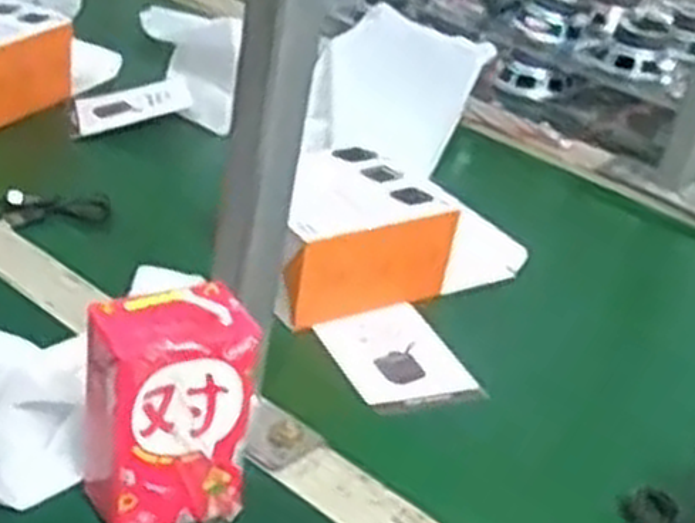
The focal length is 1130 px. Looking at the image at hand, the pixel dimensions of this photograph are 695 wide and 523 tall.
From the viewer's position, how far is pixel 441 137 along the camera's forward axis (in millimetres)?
878

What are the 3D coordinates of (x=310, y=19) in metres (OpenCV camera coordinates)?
(-0.017, -0.100, 0.488)

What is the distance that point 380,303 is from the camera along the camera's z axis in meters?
0.704

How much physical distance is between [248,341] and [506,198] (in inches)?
20.75

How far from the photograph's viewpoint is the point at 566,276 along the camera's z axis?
928 mm

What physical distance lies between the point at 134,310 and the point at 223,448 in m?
0.077

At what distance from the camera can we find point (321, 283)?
2.201ft

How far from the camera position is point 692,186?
88.9 centimetres

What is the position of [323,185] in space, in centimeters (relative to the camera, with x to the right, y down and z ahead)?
(-1.6, -4.6, 71.8)

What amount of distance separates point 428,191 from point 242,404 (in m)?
0.266

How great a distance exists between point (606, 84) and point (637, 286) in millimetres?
207

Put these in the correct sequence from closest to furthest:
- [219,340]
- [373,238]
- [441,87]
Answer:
1. [219,340]
2. [373,238]
3. [441,87]

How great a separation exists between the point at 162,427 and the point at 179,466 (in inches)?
1.03

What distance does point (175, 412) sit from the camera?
47.3 centimetres

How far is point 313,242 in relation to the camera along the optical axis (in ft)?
2.130

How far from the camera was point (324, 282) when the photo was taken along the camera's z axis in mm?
671

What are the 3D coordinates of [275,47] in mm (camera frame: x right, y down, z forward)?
(-31, -88, 486)

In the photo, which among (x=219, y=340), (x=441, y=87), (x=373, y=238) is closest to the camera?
(x=219, y=340)

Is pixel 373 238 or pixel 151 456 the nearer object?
pixel 151 456

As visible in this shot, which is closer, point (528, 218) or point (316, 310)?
point (316, 310)

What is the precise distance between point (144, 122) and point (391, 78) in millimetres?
190

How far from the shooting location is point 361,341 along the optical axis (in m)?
0.675
